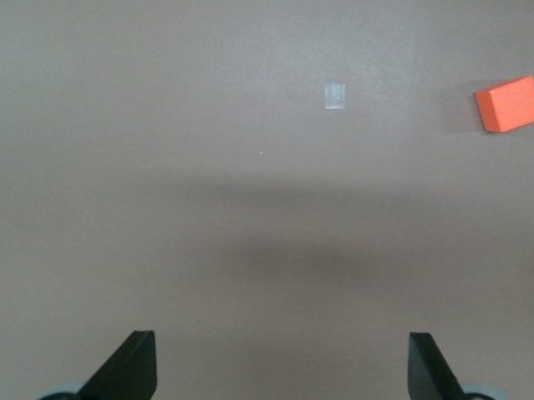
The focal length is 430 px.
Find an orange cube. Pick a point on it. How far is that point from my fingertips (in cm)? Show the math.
Where the fingertips would meet: pixel (283, 342), depth ≈ 16.4 cm
Orange cube: pixel (510, 105), depth ≈ 47.0 cm
Forward = object depth - fingertip depth = 47.0 - 16.4 = 30.6 cm
Right of the fingertips ≈ 23.0 cm
Down from the fingertips ≈ -14.4 cm
Total distance = √(forward² + right² + down²) = √(30.6² + 23.0² + (-14.4)²) = 40.9 cm
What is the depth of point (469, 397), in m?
0.11
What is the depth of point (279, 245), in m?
0.55
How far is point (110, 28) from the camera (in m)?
0.51
